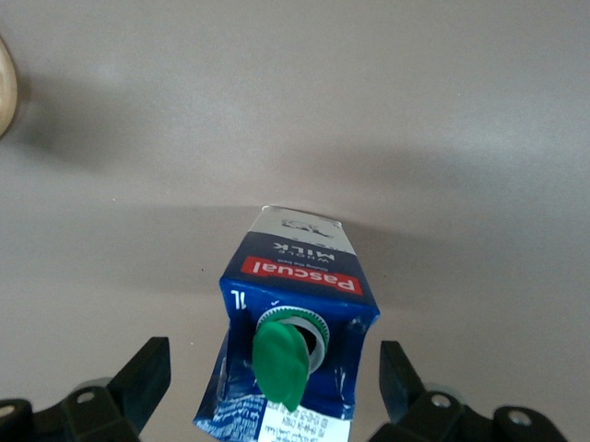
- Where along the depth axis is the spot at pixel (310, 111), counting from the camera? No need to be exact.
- It's 32cm away.
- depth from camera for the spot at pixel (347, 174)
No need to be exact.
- 33cm.
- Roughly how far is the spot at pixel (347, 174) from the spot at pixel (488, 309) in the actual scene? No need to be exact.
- Roughly 20cm.
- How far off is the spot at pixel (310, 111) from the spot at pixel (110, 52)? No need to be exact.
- It comes to 18cm.
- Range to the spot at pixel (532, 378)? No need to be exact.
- Maybe 37cm.
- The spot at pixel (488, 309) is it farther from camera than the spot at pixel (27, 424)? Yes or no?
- yes
